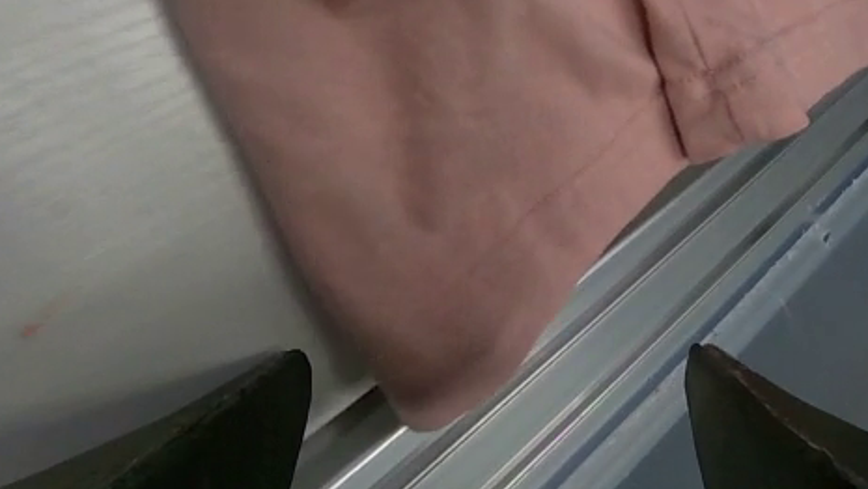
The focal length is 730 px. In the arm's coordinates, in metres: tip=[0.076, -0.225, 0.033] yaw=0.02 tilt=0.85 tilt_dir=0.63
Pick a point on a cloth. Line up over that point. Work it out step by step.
Cloth: pixel (473, 8)
Spot straight below the gripper: (432, 318)
Error right in the image: about 0.013 m
Error up in the image: about 0.066 m
Image right, in the arm's axes = (cos(yaw), sin(yaw)) = (cos(0.02), sin(0.02)) = (1.000, 0.020)
Image up, in the arm's axes = (-sin(yaw), cos(yaw)) = (-0.020, 1.000)
Move = error right * image right + error up * image up = 0.013 * (1.000, 0.020) + 0.066 * (-0.020, 1.000) = (0.012, 0.066) m
Goal = tip + move = (0.076, -0.225) + (0.012, 0.066) = (0.088, -0.159) m
Length of the move = sqrt(0.012^2 + 0.066^2) = 0.067 m
Already lined up (within 0.02 m)? 0.067 >= 0.02, so no
